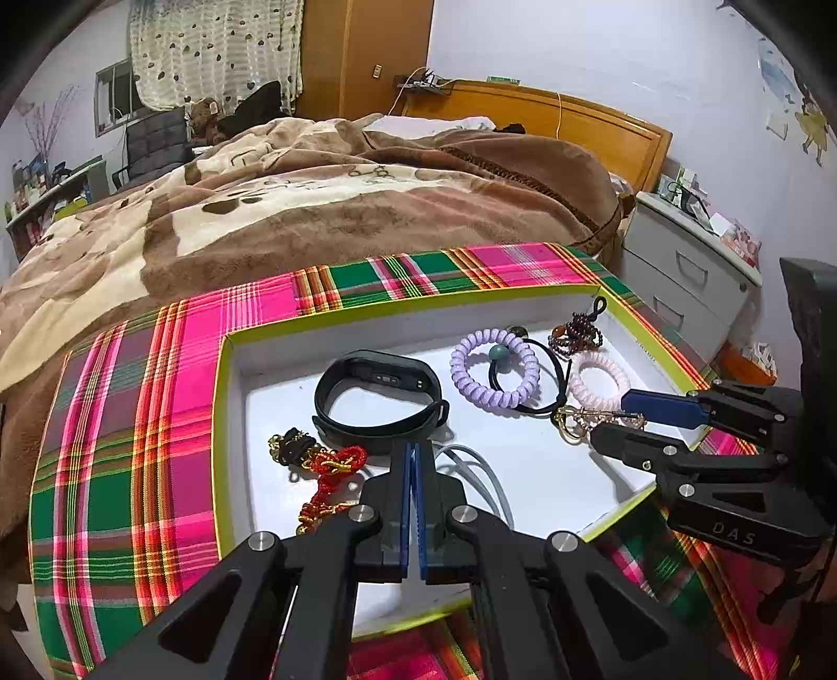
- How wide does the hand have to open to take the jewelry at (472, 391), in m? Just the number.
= 0.053
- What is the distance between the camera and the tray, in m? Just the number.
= 0.145
